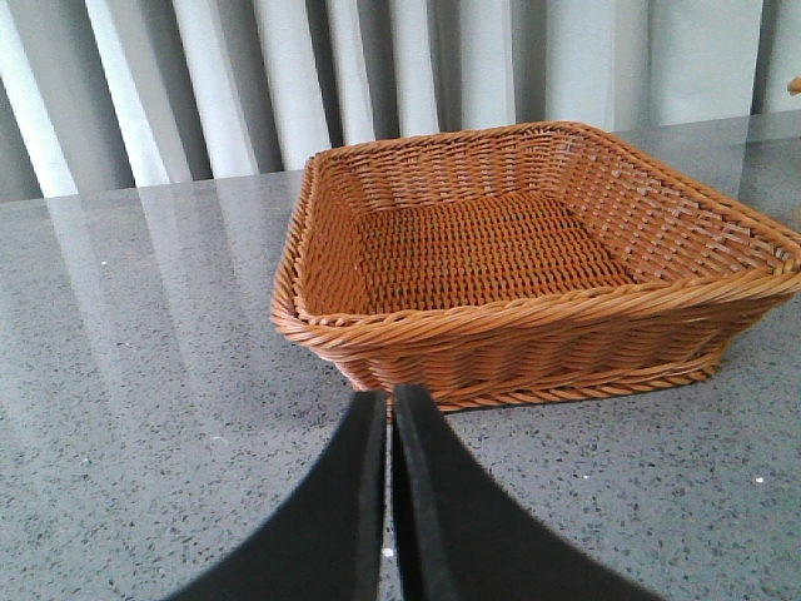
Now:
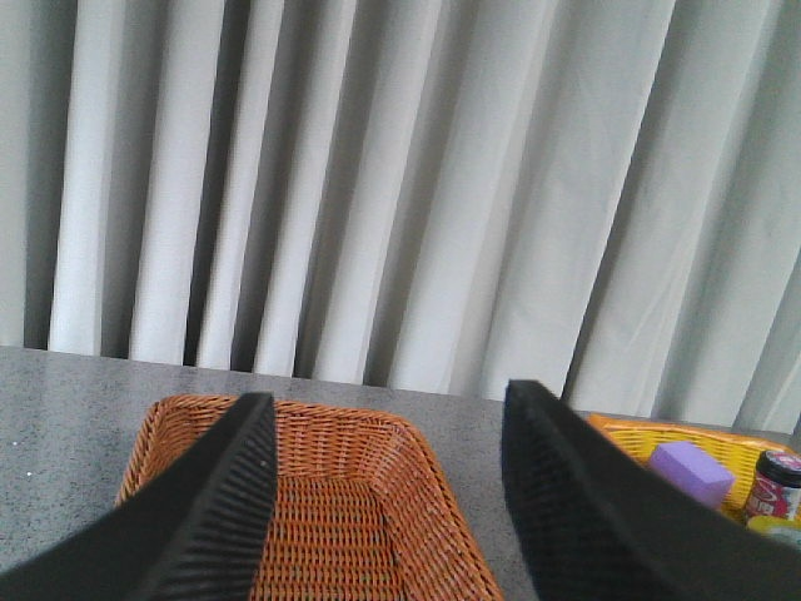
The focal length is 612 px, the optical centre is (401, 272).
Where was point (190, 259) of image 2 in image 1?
[310, 51]
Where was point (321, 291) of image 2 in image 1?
[448, 53]
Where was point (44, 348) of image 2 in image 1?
[211, 178]
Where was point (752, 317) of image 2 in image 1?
out of view
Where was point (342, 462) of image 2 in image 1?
[510, 180]
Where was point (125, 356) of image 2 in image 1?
[282, 169]
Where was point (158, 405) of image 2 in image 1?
[314, 157]
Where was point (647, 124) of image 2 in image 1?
out of view
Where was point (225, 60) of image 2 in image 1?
out of view
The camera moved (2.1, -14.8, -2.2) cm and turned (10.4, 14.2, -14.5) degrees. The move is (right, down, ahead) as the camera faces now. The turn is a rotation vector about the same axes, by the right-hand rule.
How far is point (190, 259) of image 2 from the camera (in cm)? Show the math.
Match in image 1: (310, 51)
Lens distortion: small
With the camera's turn undone = (310, 51) rotated by (-10.4, -14.2, 14.5) degrees = (203, 126)
Parallax in y = 126 - 259 = -133 px
Pixels from centre = 126 - 272 = -146 px
Depth = (focal length · move down - pixels from centre · move ahead) / parallax = (612 · (-14.8) - (-146) · (-2.2)) / (-133) = (-9057.6 - 321.2) / (-133) = -9378.8 / (-133) = 70.5 cm
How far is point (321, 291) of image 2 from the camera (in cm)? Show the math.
Match in image 1: (448, 53)
Lens distortion: small
With the camera's turn undone = (448, 53) rotated by (-10.4, -14.2, 14.5) degrees = (336, 170)
Parallax in y = 170 - 291 = -121 px
Pixels from centre = 170 - 272 = -102 px
Depth = (focal length · move down - pixels from centre · move ahead) / parallax = (612 · (-14.8) - (-102) · (-2.2)) / (-121) = (-9057.6 - 224.4) / (-121) = -9282 / (-121) = 76.7 cm
